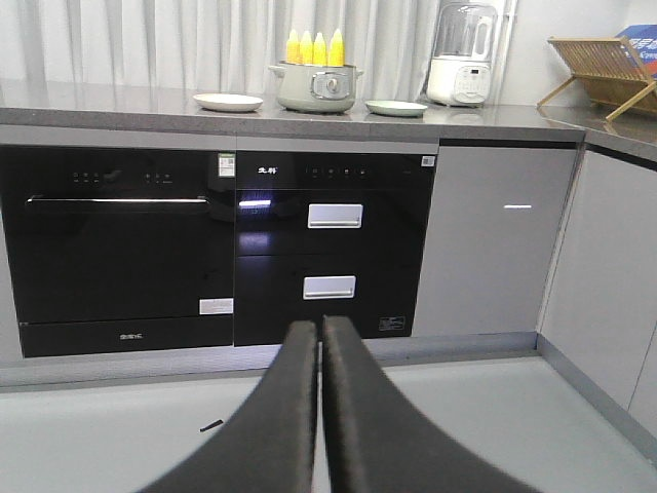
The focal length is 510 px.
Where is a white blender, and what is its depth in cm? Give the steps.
Pixel: (464, 57)
Edges: (433, 52), (489, 57)
Apparent span = √((489 - 433)² + (57 - 52)²) = 56 px
Real span ≈ 21.9 cm
Depth = focal length × real span / apparent span = 510 × 21.9 / 56 = 199.4 cm
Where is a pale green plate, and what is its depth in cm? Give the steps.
Pixel: (397, 108)
Edges: (366, 107), (424, 110)
Apparent span = √((424 - 366)² + (110 - 107)²) = 58 px
Real span ≈ 17.4 cm
Depth = focal length × real span / apparent span = 510 × 17.4 / 58 = 153.0 cm
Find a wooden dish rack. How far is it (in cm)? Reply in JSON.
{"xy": [605, 67], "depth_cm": 185.8}
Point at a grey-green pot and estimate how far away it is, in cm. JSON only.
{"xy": [316, 86], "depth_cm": 142.7}
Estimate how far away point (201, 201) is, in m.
1.39
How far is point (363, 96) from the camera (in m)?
2.02
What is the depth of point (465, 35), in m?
1.95
